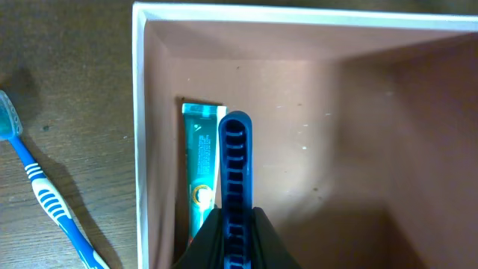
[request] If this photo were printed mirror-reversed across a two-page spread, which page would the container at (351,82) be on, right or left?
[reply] Left
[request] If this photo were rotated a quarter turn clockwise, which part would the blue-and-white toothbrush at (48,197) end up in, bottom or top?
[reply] Top
